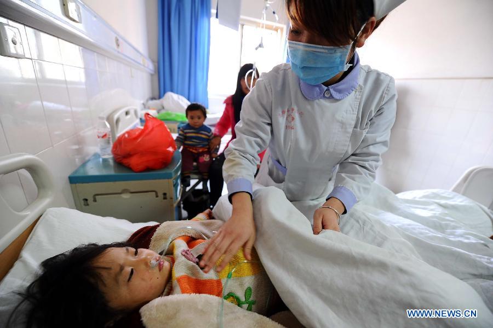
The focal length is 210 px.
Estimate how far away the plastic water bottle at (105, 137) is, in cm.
136.6
